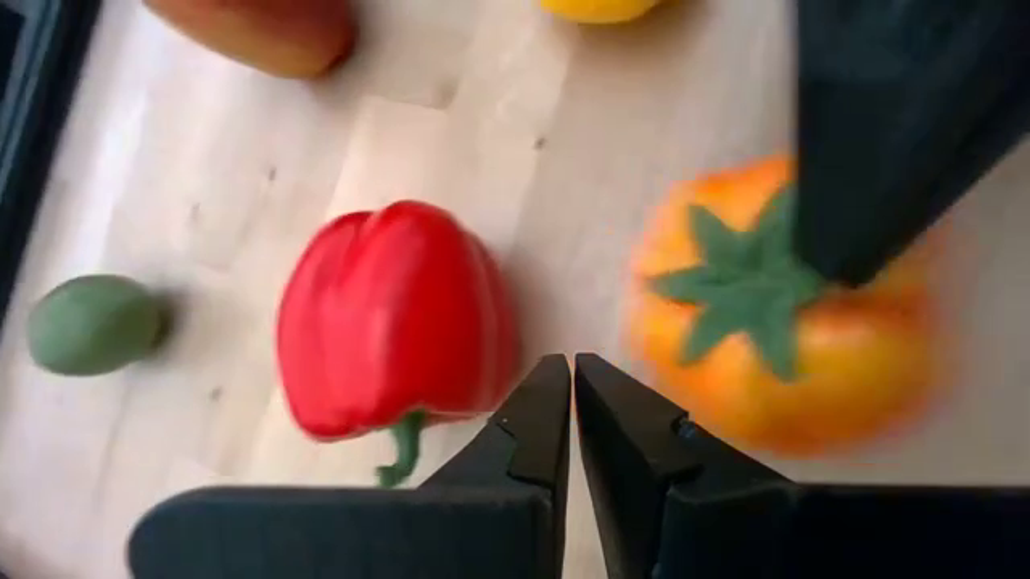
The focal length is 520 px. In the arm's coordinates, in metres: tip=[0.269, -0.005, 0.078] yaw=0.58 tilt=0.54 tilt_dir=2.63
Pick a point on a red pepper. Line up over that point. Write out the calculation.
Red pepper: at (398, 344)
Spot straight below the gripper: (613, 375)
Gap right in the image ≈ -0.054 m
Gap up in the image ≈ 0.009 m
Image right, in the arm's axes = (cos(yaw), sin(yaw)) = (cos(0.58), sin(0.58)) = (0.836, 0.548)
Image up, in the arm's axes = (-sin(yaw), cos(yaw)) = (-0.548, 0.836)
Move = gap right × image right + gap up × image up = -0.054 × (0.836, 0.548) + 0.009 × (-0.548, 0.836) = (-0.050, -0.022) m
Goal = tip + move = (0.269, -0.005) + (-0.050, -0.022) = (0.219, -0.027) m
Length of the move = √((-0.050)² + (-0.022)²) = 0.055 m
Lined up before the move (within 0.02 m)? 0.055 ≥ 0.02, so no
